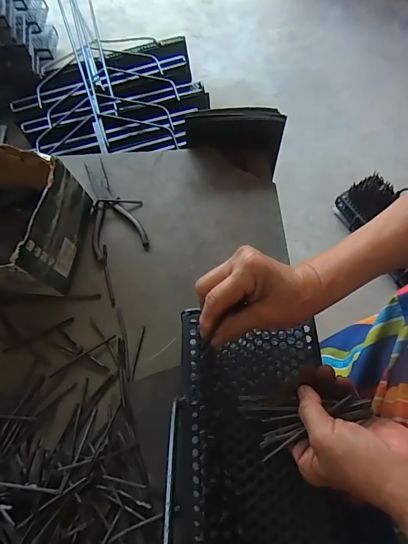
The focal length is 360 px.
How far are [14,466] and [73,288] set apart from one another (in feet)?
0.765

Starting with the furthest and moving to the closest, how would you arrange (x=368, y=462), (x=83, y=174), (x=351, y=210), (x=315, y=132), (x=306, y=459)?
(x=315, y=132) → (x=351, y=210) → (x=83, y=174) → (x=306, y=459) → (x=368, y=462)

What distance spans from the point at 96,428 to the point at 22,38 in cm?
155.3

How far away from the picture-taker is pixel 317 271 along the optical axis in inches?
13.05

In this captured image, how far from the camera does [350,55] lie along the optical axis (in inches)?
59.62

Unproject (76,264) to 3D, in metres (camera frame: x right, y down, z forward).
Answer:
(-0.186, -0.009, 0.536)

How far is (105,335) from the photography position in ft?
1.589

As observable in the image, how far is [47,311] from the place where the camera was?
510 mm

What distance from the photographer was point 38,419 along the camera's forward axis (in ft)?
1.458

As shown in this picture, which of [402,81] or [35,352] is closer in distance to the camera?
[35,352]

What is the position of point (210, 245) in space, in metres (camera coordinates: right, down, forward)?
(0.010, -0.037, 0.538)

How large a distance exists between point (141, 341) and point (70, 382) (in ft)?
0.337

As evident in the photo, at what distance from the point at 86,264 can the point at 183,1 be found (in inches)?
75.42

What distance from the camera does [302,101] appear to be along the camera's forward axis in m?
1.443

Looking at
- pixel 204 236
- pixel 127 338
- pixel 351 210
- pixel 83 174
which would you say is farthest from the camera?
pixel 351 210

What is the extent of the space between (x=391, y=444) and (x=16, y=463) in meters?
0.411

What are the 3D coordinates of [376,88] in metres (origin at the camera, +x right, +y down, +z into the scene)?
(0.679, -0.715, 1.430)

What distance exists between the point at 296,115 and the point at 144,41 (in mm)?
661

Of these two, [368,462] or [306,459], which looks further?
[306,459]

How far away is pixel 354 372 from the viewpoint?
414mm

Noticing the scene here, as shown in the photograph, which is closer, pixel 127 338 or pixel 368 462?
pixel 368 462

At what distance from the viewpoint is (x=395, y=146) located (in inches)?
50.54

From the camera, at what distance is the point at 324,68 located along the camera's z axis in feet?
4.904
